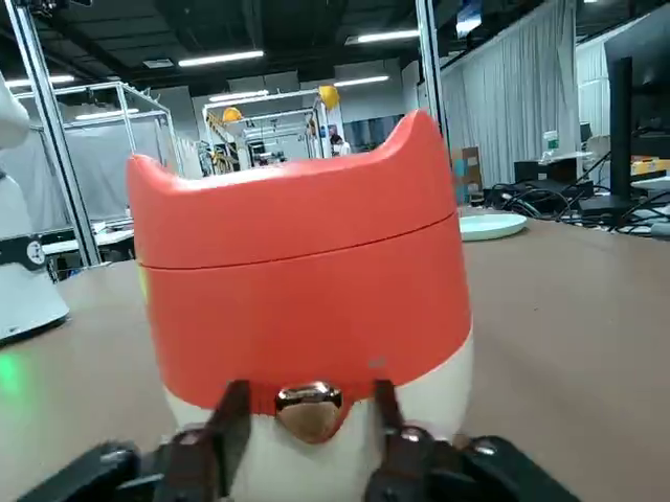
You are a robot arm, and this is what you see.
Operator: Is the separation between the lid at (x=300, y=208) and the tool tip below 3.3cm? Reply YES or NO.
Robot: NO
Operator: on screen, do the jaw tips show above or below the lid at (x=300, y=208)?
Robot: below
